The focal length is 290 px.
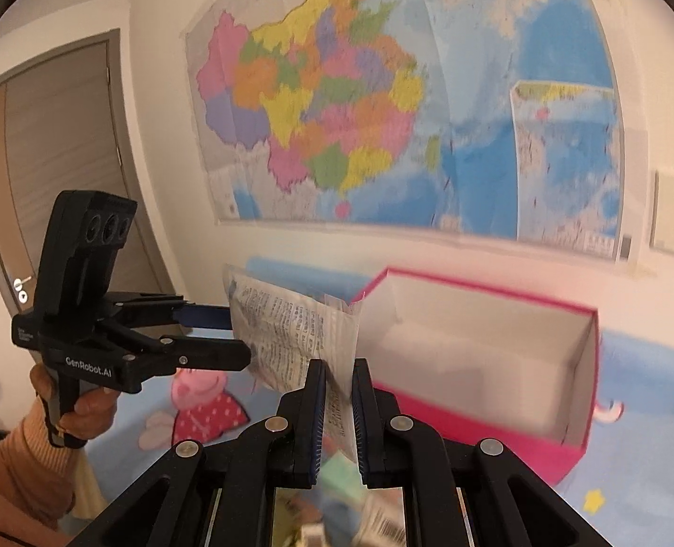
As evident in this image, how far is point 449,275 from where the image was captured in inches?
15.41

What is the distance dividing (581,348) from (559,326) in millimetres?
46

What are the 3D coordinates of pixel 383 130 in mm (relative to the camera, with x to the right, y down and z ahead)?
(62, -194, 359)

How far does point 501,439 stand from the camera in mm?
165

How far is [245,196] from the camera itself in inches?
25.78

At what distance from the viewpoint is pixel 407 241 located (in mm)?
416

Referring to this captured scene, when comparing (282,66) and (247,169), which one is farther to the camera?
(247,169)

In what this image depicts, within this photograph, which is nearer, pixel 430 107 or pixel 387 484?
pixel 387 484

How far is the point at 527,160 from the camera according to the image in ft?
0.840

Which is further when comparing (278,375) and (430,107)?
(430,107)

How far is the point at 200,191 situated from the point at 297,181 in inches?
18.87

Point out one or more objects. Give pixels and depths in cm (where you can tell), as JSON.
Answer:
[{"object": "door", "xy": [53, 173]}, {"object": "map", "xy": [385, 102], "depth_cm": 33.7}, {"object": "packet", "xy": [290, 334], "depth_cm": 14.0}, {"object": "pink box", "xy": [502, 386], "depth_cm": 28.1}]

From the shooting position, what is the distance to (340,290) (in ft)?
1.690

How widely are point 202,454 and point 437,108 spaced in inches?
14.84

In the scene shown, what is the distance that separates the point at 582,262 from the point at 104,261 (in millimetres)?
461

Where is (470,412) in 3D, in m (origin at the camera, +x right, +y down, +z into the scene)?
(0.140, 0.144, 0.258)

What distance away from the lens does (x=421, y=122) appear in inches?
12.57

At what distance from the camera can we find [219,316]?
0.216m
